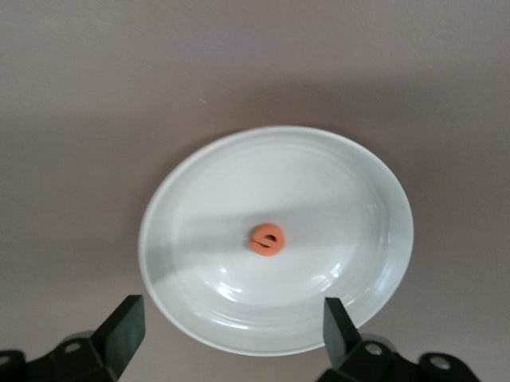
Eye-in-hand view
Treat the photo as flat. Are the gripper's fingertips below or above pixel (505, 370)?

Above.

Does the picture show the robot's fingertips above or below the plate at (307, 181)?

Below.

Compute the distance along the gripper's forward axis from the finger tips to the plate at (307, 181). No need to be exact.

7 centimeters.

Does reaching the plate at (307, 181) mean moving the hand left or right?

Right.

